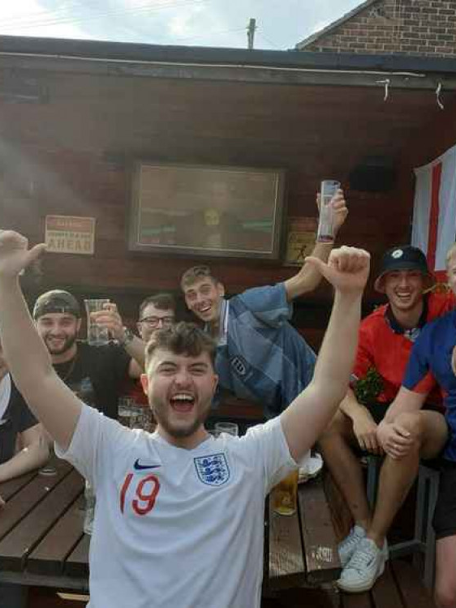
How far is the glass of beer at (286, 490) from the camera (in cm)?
206.6
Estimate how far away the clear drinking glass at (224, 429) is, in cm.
209.8
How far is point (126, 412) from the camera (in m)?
2.41
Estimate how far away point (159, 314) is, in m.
2.87
